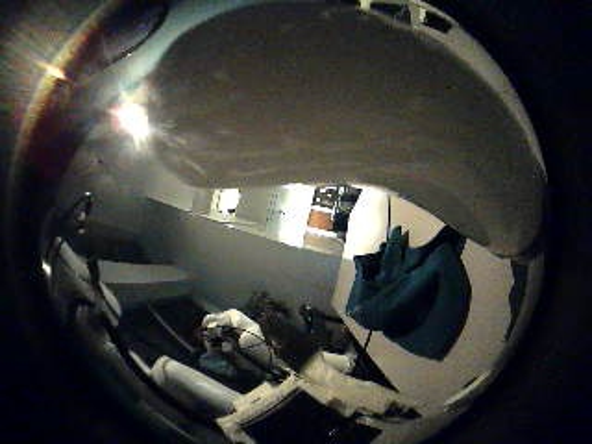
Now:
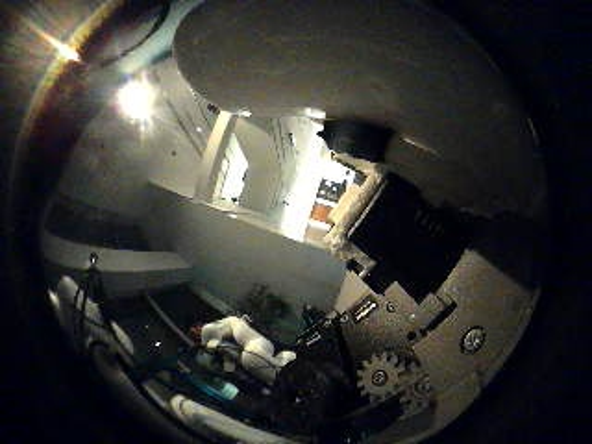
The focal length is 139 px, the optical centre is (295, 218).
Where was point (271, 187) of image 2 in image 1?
[266, 198]
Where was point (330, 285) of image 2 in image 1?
[326, 285]
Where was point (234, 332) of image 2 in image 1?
[232, 320]
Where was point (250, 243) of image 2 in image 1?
[249, 251]
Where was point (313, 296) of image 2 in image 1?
[312, 298]
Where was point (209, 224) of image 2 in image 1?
[209, 236]
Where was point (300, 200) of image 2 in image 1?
[296, 209]
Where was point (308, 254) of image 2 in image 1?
[305, 258]
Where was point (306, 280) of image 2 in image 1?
[304, 284]
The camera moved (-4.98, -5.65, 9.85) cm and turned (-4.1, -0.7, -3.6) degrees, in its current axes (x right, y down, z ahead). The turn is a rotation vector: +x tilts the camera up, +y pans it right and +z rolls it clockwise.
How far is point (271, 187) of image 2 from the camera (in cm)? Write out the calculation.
In image 1: (266, 198)
Lens distortion: small
Corrected for the turn = (266, 198) rotated by (4.1, 0.7, 3.6) degrees = (269, 186)
Disparity in x = 269 - 271 = -2 px, too small to triangulate
Estimated depth ~ 324.7 cm
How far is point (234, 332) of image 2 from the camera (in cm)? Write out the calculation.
In image 1: (232, 320)
Lens distortion: too large to triangulate
Estimated depth ~ 42.5 cm
